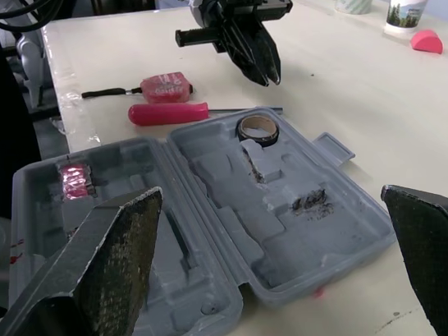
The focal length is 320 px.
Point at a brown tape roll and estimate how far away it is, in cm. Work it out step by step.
Position in the image: (256, 137)
Endpoints: (237, 131), (278, 131)
Apparent span = 278 − 237 = 41 px
Physical span ≈ 4.1 cm
Distance = focal length × physical span / apparent span = 320 × 4.1 / 41 = 32.0 cm
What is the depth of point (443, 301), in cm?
7.2
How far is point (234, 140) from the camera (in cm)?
32.3
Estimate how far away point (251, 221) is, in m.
0.24
